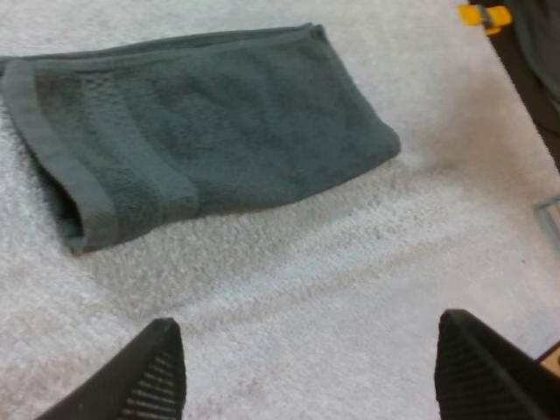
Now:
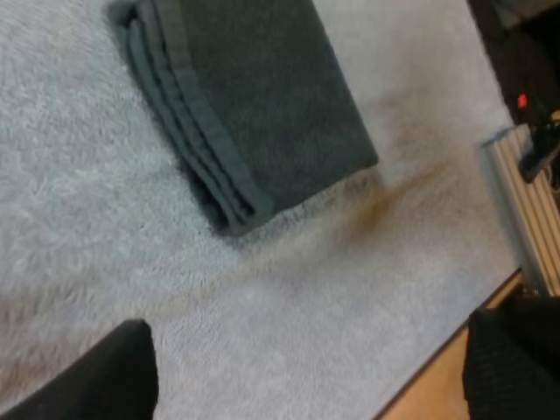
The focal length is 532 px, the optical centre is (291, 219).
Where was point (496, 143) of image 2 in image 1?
[554, 205]
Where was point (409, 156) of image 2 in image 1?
[472, 210]
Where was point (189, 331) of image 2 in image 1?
[293, 324]
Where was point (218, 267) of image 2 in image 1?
[314, 278]
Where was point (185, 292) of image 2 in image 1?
[290, 294]
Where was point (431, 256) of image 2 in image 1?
[499, 296]
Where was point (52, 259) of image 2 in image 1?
[198, 257]
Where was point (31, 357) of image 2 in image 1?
[182, 323]
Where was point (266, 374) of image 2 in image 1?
[354, 370]
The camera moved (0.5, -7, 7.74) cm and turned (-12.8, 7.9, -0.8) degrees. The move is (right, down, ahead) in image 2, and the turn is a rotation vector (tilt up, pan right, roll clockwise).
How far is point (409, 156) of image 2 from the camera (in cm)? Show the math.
Same point in image 1: (472, 210)
Lens distortion: small
Corrected for the turn = (472, 210) rotated by (12.8, -7.9, 0.8) degrees = (398, 93)
Disparity in y = 93 - 156 = -63 px
Pixels from centre = 93 - 219 = -126 px
Depth = (focal length × move down - pixels from centre × move ahead) / disparity = (532 × (-7) - (-126) × 7.74) / (-63) = (-3724 - (-975.24)) / (-63) = -2748.76 / (-63) = 43.6 cm
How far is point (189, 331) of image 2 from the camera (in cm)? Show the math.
Same point in image 1: (293, 324)
Lens distortion: small
Corrected for the turn = (293, 324) rotated by (12.8, -7.9, 0.8) degrees = (219, 204)
Disparity in y = 204 - 331 = -127 px
Pixels from centre = 204 - 219 = -15 px
Depth = (focal length × move down - pixels from centre × move ahead) / disparity = (532 × (-7) - (-15) × 7.74) / (-127) = (-3724 - (-116.1)) / (-127) = -3607.9 / (-127) = 28.4 cm
